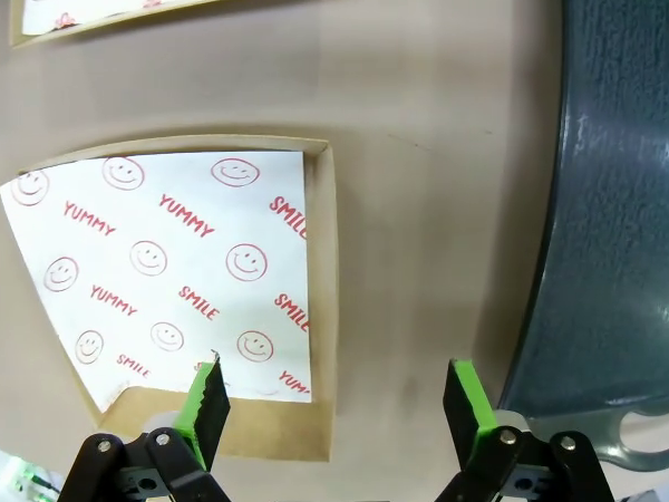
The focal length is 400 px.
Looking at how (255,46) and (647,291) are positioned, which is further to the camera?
(647,291)

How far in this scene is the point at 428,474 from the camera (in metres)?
0.220

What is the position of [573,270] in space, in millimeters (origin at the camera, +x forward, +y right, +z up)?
(159, 107, -8)

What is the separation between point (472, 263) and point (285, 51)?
115mm

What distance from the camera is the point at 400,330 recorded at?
0.181m

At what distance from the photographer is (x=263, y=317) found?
7.17 inches

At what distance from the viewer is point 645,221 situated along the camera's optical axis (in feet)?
0.486

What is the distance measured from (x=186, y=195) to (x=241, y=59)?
58 millimetres

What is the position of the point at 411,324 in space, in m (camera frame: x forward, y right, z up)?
(0.180, 0.035, -0.033)

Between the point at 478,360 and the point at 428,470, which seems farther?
the point at 428,470

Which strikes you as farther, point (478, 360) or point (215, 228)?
point (478, 360)

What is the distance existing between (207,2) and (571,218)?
0.563 ft

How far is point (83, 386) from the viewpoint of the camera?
0.557 ft

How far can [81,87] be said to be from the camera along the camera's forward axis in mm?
145

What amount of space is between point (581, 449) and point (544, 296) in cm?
9.5

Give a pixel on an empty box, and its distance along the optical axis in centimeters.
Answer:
[321,318], 18.0 centimeters

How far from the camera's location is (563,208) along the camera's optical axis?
149 millimetres

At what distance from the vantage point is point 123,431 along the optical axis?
0.175 meters
